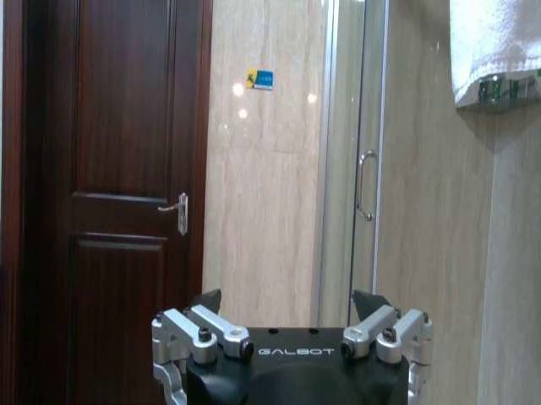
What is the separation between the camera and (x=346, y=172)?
1281mm

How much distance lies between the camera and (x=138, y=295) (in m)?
1.323

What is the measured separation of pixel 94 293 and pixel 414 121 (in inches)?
64.92

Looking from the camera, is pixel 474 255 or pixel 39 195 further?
pixel 474 255

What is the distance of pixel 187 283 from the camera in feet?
4.322

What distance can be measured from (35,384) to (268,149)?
4.399ft

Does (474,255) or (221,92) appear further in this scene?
(474,255)

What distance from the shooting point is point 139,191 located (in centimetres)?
130.6

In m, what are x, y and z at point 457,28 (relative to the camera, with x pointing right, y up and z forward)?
(0.393, 0.284, 0.587)

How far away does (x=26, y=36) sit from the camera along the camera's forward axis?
3.782 ft

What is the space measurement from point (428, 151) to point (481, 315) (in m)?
0.660

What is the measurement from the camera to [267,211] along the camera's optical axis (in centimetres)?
126.5

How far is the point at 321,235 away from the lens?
4.141 ft

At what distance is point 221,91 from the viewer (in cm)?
123.6

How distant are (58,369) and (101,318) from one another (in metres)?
0.263

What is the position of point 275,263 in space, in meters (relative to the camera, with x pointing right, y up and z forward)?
(0.010, -0.197, 1.274)

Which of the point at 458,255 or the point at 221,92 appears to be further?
the point at 458,255

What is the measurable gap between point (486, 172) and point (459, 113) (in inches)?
10.49

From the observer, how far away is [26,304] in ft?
3.946

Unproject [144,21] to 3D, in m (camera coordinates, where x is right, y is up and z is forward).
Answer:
(-0.594, 0.645, 1.283)

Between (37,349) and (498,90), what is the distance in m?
2.289
